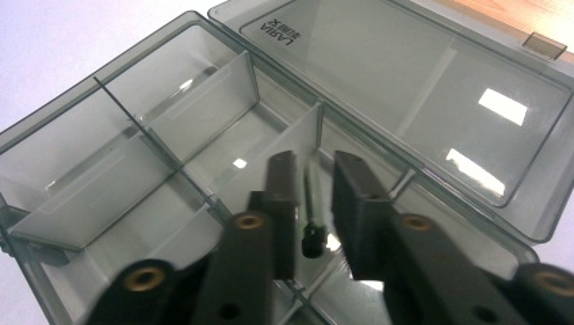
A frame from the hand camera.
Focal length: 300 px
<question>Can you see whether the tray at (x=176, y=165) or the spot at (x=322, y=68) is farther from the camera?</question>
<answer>spot at (x=322, y=68)</answer>
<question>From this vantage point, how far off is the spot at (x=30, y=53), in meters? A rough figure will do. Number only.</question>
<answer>0.22</answer>
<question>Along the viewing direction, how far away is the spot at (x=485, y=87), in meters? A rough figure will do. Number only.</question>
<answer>0.18</answer>
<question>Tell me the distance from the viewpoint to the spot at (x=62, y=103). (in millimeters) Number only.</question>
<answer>143</answer>
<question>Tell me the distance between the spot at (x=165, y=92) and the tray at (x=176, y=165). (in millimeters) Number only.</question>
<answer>61</answer>
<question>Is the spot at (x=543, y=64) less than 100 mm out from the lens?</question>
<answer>nope</answer>
